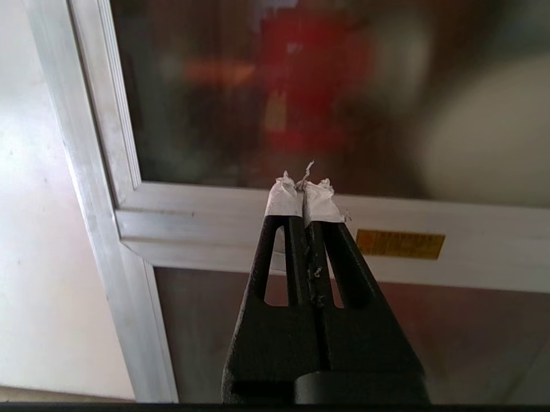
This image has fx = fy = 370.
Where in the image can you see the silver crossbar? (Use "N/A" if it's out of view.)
(502, 234)
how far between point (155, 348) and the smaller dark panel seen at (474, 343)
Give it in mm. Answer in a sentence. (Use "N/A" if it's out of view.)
The distance from point (155, 348) to the smaller dark panel seen at (474, 343) is 432 millimetres.
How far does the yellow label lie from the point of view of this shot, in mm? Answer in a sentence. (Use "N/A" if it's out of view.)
From the lens, the yellow label is about 398 millimetres away.
